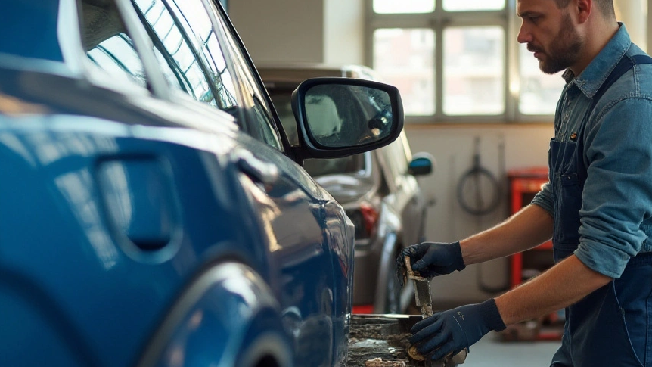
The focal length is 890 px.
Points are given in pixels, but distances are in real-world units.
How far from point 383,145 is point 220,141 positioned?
1.06 m

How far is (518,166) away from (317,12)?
2522mm

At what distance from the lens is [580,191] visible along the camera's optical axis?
2029 mm

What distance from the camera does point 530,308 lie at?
75.6 inches

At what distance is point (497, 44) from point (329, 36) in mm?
1801

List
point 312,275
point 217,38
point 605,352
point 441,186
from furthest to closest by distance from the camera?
point 441,186
point 605,352
point 217,38
point 312,275

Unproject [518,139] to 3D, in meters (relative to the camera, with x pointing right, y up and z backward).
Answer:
(1.95, 0.45, -8.90)

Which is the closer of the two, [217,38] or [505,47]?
[217,38]

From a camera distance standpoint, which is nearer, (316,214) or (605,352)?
(316,214)

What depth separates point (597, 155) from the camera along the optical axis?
1.88m

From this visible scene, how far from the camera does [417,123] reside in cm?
919

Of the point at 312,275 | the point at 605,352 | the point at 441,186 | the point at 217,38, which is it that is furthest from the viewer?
the point at 441,186

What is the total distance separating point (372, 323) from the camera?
262 centimetres

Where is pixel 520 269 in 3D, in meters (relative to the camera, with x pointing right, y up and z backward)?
(1.74, -0.77, -7.84)

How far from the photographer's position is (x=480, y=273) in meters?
8.87

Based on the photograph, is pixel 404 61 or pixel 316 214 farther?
pixel 404 61

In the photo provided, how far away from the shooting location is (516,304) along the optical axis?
1.94 metres

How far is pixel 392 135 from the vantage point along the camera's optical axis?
203 centimetres

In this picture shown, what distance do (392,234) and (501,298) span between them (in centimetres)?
272

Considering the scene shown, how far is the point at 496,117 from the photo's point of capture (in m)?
9.15

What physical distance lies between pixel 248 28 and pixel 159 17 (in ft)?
25.7

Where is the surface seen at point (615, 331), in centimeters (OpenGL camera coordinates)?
(64, -32, -191)

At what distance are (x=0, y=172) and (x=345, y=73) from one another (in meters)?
4.33
